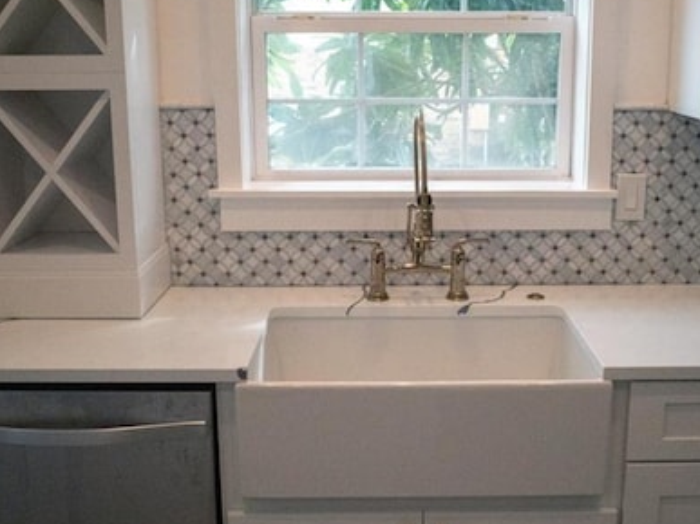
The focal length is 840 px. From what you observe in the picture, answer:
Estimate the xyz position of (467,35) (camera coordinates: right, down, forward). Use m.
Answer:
(0.31, -0.60, 2.18)

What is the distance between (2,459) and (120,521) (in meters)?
0.26

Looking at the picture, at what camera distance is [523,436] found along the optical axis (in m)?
1.65

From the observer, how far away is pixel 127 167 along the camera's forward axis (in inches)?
75.3

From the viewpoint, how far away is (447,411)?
5.40 ft

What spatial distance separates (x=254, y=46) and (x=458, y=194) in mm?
658

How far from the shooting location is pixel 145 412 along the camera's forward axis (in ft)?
5.53

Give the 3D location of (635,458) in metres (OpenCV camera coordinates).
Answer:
(0.58, 0.40, 1.67)

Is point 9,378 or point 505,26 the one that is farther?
point 505,26

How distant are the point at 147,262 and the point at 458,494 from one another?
2.99ft

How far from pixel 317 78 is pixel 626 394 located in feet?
3.73

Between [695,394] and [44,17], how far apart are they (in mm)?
1698

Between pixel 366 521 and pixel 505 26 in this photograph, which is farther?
pixel 505 26

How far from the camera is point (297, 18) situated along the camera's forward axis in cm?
217

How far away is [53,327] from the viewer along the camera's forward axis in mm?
1929

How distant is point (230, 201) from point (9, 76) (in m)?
0.59

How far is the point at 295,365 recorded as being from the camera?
2097mm

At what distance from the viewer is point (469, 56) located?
2.19 m

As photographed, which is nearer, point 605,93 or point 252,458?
point 252,458

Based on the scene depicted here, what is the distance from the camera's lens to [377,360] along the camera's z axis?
6.88ft

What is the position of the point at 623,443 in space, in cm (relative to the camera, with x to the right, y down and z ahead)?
(55, 37, 168)
